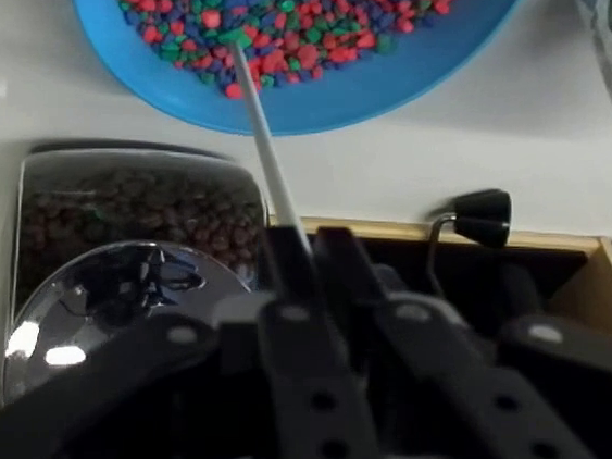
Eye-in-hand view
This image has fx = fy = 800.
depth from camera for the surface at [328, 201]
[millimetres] 519 millimetres
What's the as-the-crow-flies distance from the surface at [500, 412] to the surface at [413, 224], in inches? 17.8 inches
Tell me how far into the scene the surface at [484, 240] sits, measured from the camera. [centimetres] 54.0 centimetres
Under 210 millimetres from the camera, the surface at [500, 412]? yes
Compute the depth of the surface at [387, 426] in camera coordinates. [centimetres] 12.9 centimetres
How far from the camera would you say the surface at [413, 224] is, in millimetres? 552 millimetres
